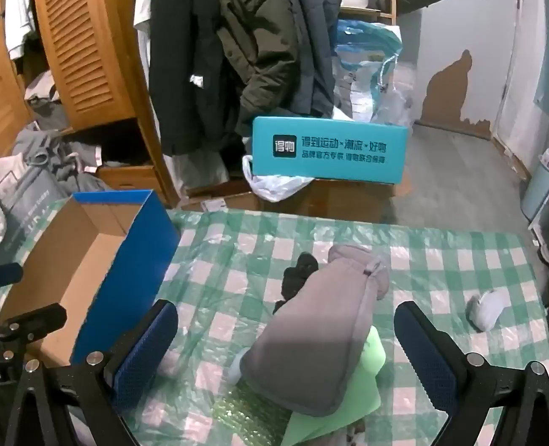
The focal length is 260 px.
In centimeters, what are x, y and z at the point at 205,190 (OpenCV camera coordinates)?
(-25.1, -12.0, 91.8)

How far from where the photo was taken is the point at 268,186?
58.7cm

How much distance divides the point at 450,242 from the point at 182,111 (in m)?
0.655

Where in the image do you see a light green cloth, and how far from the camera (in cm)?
(364,395), 21.1 cm

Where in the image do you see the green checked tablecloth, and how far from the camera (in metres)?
(444, 261), 0.339 metres

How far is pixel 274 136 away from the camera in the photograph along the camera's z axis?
54.4 cm

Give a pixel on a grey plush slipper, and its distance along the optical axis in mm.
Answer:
[318, 337], 237 mm

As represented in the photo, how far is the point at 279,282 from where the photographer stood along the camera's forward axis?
1.166ft

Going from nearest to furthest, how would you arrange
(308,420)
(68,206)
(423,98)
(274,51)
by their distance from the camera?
(308,420)
(68,206)
(274,51)
(423,98)

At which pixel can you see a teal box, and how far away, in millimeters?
(326, 147), 536 millimeters

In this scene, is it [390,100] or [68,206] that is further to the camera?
[390,100]

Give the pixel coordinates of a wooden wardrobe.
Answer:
(82, 41)

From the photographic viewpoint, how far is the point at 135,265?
299mm

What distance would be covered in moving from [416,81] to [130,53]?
146.4 cm

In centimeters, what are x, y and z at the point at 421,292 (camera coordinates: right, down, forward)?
(20.9, 9.8, 32.0)

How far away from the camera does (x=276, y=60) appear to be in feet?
1.506

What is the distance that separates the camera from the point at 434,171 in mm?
1078

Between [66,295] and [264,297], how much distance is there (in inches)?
14.80

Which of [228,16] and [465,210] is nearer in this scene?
[228,16]

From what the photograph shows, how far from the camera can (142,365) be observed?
0.229 ft

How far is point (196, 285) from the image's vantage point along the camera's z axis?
0.343 m

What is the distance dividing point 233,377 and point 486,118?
1.946 m
